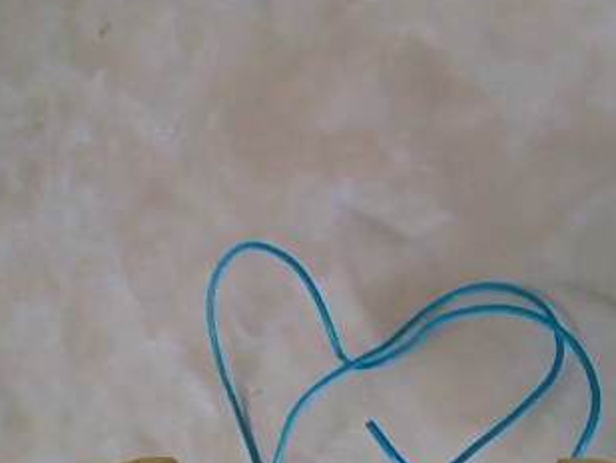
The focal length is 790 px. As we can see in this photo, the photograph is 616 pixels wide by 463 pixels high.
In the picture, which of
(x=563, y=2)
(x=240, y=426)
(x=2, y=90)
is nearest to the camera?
(x=563, y=2)

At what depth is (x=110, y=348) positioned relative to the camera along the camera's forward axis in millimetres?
255

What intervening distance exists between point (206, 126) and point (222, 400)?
0.087 metres

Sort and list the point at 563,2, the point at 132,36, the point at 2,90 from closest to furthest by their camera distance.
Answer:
the point at 563,2, the point at 132,36, the point at 2,90

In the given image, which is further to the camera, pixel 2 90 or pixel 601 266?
pixel 2 90

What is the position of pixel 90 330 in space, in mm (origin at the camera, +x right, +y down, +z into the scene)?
(-70, 32, 261)

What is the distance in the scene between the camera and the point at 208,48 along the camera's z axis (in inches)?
10.39

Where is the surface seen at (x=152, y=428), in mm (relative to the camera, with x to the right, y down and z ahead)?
(-46, 58, 240)

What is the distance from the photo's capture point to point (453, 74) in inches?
8.48

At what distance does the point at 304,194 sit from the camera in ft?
0.759

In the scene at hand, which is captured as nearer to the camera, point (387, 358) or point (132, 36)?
point (387, 358)

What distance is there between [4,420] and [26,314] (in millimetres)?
35

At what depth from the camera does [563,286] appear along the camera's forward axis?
0.188 meters

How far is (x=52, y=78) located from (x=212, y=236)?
4.11 inches

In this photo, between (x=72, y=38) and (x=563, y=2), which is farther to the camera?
(x=72, y=38)

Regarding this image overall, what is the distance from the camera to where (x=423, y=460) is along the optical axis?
0.196 metres

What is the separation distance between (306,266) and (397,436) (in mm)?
54

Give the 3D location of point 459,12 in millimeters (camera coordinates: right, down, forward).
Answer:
(43, -62, 219)

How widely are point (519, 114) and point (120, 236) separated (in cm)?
13.6

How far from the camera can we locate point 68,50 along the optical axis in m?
0.299

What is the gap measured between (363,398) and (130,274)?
9.3cm

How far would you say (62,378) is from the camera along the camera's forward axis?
263 millimetres

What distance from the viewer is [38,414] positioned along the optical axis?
26.4 cm
